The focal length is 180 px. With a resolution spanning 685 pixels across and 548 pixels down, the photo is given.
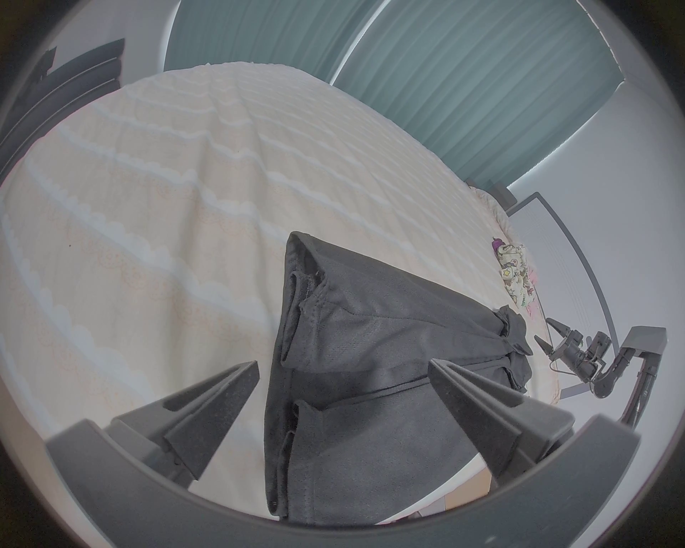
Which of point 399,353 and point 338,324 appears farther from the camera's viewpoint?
point 399,353

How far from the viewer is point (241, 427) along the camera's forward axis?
80mm

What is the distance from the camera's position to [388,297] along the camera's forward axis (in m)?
0.16

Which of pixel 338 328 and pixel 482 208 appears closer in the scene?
pixel 338 328

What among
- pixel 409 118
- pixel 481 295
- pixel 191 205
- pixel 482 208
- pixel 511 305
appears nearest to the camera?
pixel 191 205

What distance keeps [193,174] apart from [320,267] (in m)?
0.15

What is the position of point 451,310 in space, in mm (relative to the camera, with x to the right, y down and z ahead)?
(136, 45, 208)

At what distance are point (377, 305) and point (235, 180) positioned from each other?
0.18 meters

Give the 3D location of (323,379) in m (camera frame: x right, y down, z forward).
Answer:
(-0.013, 0.071, 0.113)

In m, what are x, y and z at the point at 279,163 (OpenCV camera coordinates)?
(-0.077, -0.136, 0.201)

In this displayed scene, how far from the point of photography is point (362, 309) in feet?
0.47

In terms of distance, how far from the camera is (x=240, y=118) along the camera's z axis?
0.21 meters

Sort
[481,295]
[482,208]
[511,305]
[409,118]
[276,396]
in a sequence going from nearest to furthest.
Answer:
[276,396] → [481,295] → [511,305] → [482,208] → [409,118]

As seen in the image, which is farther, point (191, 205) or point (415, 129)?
point (415, 129)

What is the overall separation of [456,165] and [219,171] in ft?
6.12

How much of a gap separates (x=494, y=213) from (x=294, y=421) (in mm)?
1500

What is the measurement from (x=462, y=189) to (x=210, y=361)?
1186 mm

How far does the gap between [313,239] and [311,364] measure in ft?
0.32

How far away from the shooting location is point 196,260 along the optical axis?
0.11 metres

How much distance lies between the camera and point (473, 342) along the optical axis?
0.688 feet

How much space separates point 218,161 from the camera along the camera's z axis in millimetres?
154

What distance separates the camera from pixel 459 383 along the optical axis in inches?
2.54

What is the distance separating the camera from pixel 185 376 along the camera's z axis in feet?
0.26
